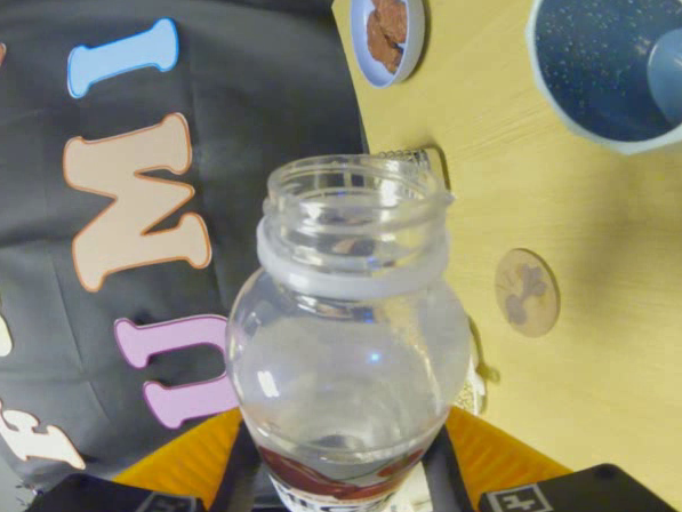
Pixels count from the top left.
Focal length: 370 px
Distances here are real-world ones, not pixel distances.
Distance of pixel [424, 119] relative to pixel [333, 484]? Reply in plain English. Looks like 0.445 m.
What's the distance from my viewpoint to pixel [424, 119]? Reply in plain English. Looks like 0.428 m.
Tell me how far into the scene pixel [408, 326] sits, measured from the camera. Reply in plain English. Pixel [408, 326] sits about 0.082 m away.
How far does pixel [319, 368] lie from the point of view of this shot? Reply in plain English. About 0.080 m from the camera.
